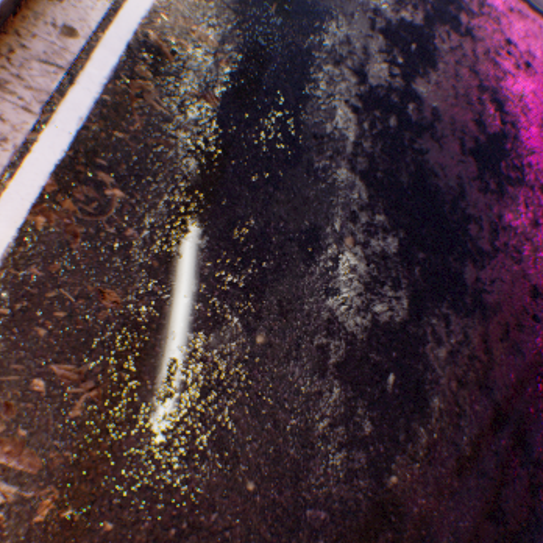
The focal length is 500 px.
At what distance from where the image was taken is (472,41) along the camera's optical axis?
5.41 m

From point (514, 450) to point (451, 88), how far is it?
3.35m

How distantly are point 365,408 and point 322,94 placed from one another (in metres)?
2.43

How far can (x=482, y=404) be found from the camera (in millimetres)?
3130

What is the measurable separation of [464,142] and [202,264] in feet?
9.49

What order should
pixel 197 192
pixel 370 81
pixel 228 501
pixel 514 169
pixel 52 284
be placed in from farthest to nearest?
pixel 514 169
pixel 370 81
pixel 197 192
pixel 52 284
pixel 228 501

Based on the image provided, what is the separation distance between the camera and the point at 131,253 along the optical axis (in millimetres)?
2646

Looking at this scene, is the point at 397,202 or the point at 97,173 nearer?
the point at 97,173

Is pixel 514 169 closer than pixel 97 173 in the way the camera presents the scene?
No

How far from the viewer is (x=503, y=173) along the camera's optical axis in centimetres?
447

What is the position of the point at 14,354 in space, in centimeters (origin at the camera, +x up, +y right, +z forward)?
(-37, -111, 220)

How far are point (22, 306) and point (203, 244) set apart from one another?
3.21 feet

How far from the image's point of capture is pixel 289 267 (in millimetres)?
3017

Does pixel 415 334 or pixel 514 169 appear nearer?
pixel 415 334

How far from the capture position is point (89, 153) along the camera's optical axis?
2.83 meters

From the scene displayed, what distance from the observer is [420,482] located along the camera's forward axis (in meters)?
2.69

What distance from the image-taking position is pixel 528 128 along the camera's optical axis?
16.6 feet

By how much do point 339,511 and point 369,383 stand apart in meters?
0.73

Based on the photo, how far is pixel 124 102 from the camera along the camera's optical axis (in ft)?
10.2

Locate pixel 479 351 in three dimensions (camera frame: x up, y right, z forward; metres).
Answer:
(-0.55, 1.42, 3.34)

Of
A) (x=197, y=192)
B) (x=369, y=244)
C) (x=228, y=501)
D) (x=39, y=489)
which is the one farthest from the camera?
(x=369, y=244)

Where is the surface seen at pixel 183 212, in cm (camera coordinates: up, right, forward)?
(33, -50, 289)

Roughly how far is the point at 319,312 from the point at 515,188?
8.60ft
